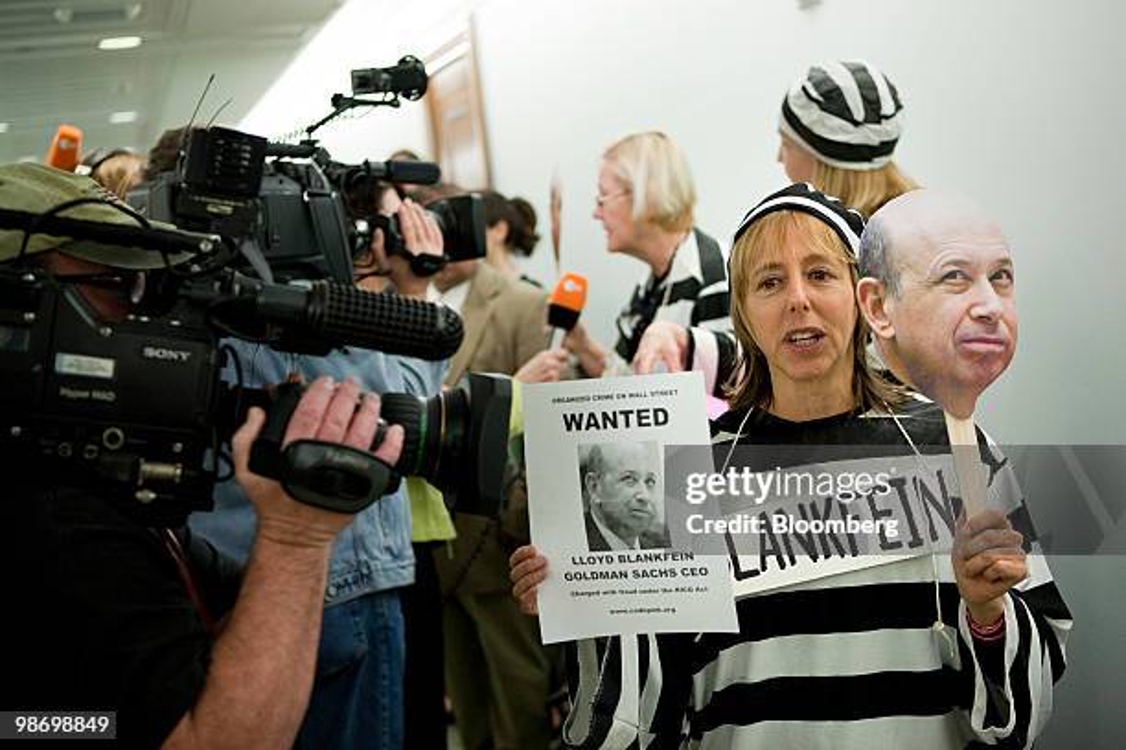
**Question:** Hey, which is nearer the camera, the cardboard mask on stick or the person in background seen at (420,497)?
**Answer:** the cardboard mask on stick

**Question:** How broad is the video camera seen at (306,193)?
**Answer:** 1.0 feet

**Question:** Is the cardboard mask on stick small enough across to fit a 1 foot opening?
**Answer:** yes

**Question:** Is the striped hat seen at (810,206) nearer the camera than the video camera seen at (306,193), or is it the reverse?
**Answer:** the striped hat

